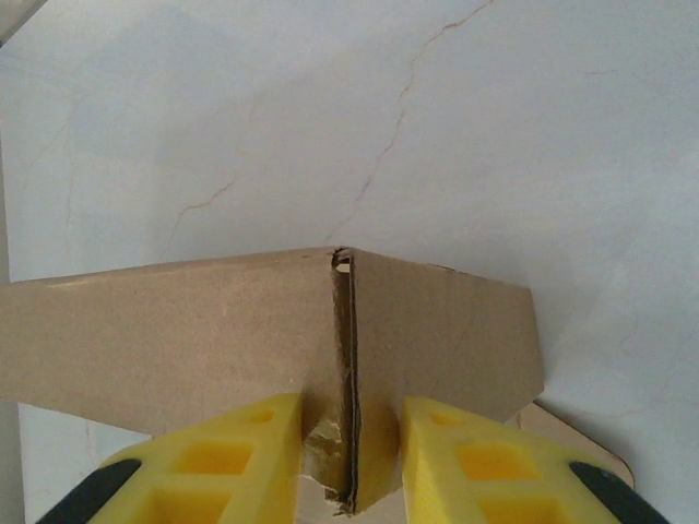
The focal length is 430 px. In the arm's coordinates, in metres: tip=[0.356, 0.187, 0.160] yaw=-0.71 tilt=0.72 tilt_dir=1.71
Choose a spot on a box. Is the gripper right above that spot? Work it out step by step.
Box: at (164, 326)
Going straight down, the gripper lands at: (353, 415)
Gap right in the image ≈ -0.057 m
Gap up in the image ≈ 0.014 m
Image right, in the arm's axes = (cos(yaw), sin(yaw)) = (cos(-0.71), sin(-0.71)) = (0.758, -0.652)
Image up, in the arm's axes = (-sin(yaw), cos(yaw)) = (0.652, 0.758)
Move = gap right · image right + gap up · image up = -0.057 · (0.758, -0.652) + 0.014 · (0.652, 0.758) = (-0.034, 0.048) m
New position = tip + move = (0.356, 0.187) + (-0.034, 0.048) = (0.322, 0.235) m
Distance to move = √((-0.034)² + 0.048²) = 0.059 m
Lined up (within 0.02 m)? 0.059 ≥ 0.02, so no
